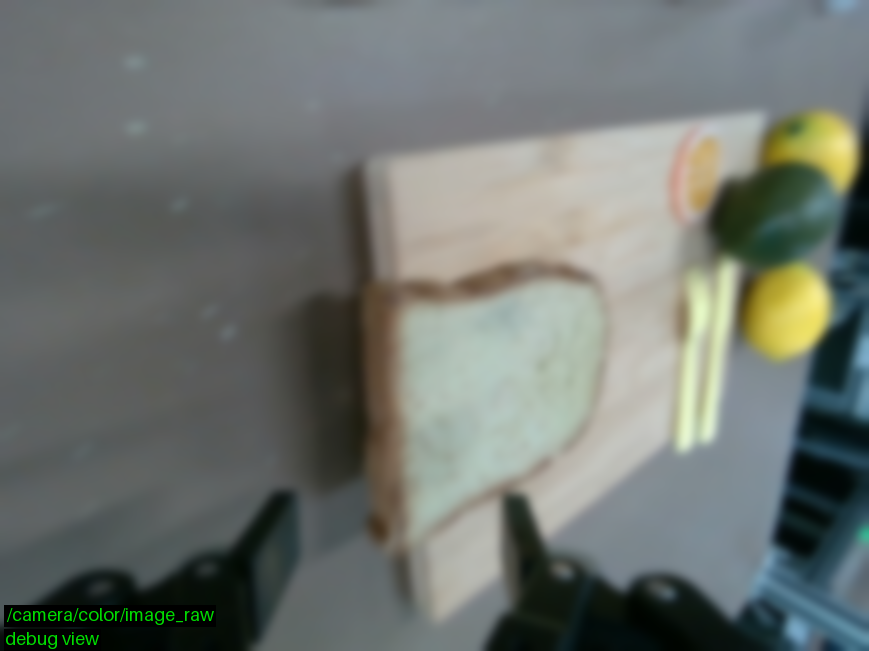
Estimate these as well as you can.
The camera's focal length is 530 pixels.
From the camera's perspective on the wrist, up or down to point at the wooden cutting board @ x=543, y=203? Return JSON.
{"estimate": "up"}

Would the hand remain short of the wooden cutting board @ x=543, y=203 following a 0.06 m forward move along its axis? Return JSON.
{"estimate": true}

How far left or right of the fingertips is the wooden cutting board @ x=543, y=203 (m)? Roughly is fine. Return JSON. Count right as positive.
{"right_m": 0.06}

